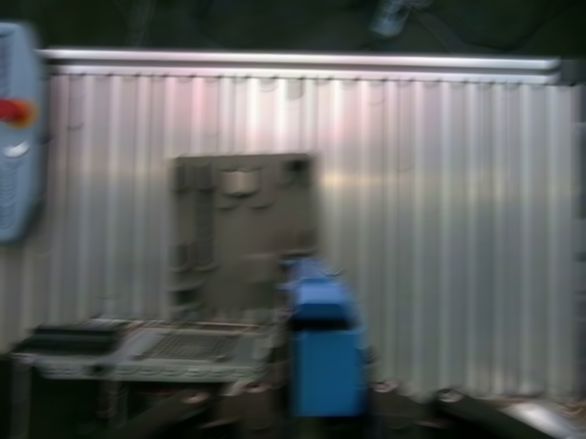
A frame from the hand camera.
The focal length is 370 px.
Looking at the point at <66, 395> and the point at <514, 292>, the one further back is the point at <514, 292>.
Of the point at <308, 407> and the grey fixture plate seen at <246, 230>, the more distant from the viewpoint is the grey fixture plate seen at <246, 230>.
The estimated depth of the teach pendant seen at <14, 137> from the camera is 48.0 centimeters.
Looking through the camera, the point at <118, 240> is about 51.8 centimeters away.
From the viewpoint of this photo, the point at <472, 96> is 53.2 centimeters away.
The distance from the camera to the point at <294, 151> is 52.5 centimeters.
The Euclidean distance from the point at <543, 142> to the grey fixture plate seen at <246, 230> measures 45.5 centimeters.
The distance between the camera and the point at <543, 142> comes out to 53.0 centimeters.
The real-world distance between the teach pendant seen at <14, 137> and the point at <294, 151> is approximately 37.8 centimeters.
